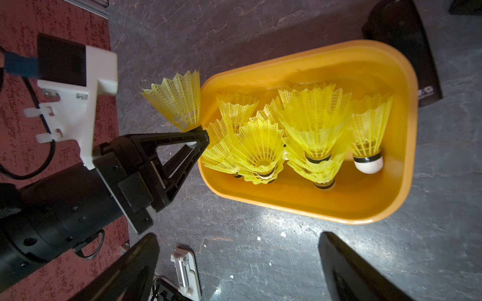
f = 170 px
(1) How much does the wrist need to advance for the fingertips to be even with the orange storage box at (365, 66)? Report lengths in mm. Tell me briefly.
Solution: 120 millimeters or so.
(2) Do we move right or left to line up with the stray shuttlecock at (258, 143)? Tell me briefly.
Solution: Right!
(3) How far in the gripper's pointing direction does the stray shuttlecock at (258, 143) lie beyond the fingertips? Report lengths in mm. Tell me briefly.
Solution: 137 millimeters ahead.
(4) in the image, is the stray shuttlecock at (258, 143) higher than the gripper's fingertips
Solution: Yes.
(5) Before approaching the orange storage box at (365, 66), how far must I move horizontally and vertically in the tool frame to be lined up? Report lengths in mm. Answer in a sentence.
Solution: Move 124 millimeters right and 80 millimeters up.
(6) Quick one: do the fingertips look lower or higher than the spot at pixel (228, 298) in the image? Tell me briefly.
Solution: The fingertips are higher in the image.
